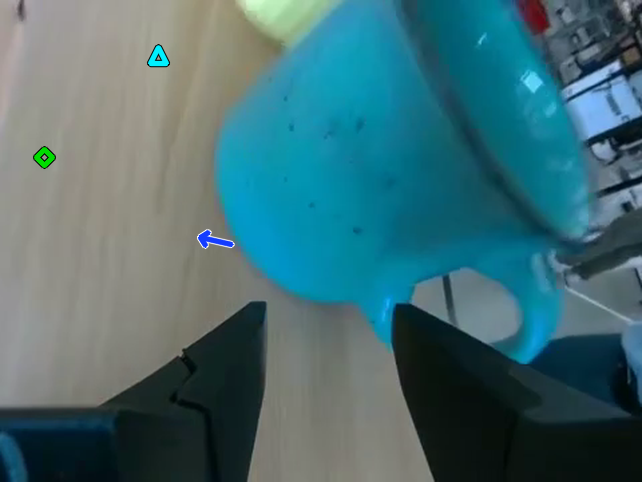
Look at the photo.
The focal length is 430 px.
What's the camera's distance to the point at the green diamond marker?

Roughly 0.125 m

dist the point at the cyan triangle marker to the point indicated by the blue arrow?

Roughly 0.077 m

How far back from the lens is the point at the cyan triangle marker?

Roughly 0.168 m

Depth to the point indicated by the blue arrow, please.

Roughly 0.155 m

